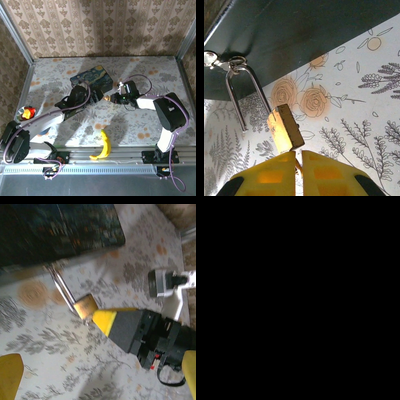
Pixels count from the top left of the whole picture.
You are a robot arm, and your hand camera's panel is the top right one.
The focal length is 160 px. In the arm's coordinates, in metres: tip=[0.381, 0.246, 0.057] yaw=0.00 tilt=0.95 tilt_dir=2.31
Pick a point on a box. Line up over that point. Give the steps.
Box: pixel (299, 32)
Going straight down, the gripper lands at: (335, 151)
Offset right in the picture ≈ 0.006 m, ignoring height (the point only appears left of the landing spot because of the viewpoint)
Offset up in the picture ≈ 0.080 m
Picture right, in the arm's axes = (cos(yaw), sin(yaw)) = (cos(0.00), sin(0.00)) = (1.000, 0.000)
Picture up, in the arm's axes = (-sin(yaw), cos(yaw)) = (0.000, 1.000)
Move = offset right × picture right + offset up × picture up = 0.006 × (1.000, 0.000) + 0.080 × (0.000, 1.000) = (0.006, 0.080) m
New position = tip + move = (0.381, 0.246) + (0.006, 0.080) = (0.387, 0.326) m
Distance to move = √(0.006² + 0.080²) = 0.080 m
Already lined up (within 0.02 m)? 0.080 ≥ 0.02, so no
